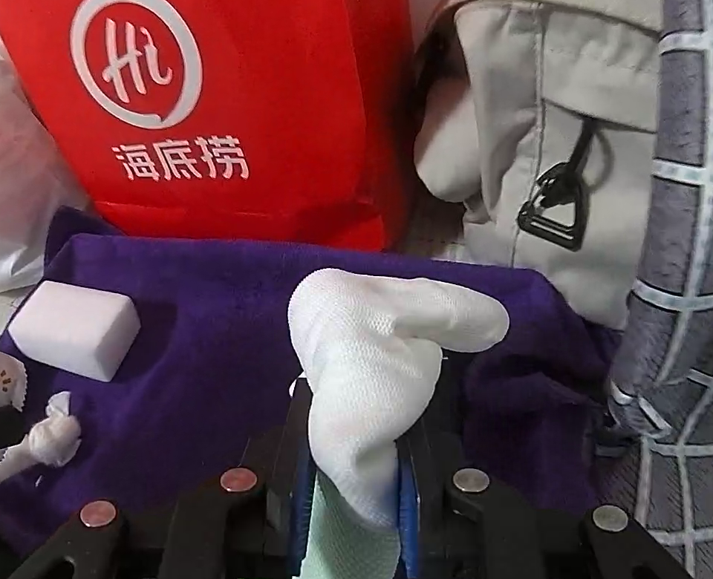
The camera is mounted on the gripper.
Operator: Please report the distance between the lens and the mint-green cuff seen at (338,576). A rough figure will do. Reply in plain English.
Robot: Close to 10 centimeters.
Operator: In this picture, how far from the camera is the knotted cloth seen at (51,439)? A rough figure will do. Reply in plain English.
Robot: That's 21 centimeters.
Operator: Need depth of the sponge seen at (73,329) from the camera. A rough figure will do. Reply in plain English.
Robot: I'd estimate 24 centimeters.
Operator: As seen in the photo, which lies farther from the camera: the surface at (212,416) or the grey backpack seen at (554,128)? Reply in plain English.
Robot: The surface at (212,416) is the farther one.
Operator: I need to know which is nearer the camera, the surface at (515,90) or the surface at (406,207). Reply in plain English.
Robot: The surface at (515,90) is nearer the lens.
Operator: What's the camera's distance to the surface at (461,199)? A rough figure will do. Reply in plain English.
Robot: I'd estimate 24 centimeters.
Operator: farther from camera: the surface at (137,415) or the surface at (585,249)? Reply in plain English.
Robot: It would be the surface at (137,415).
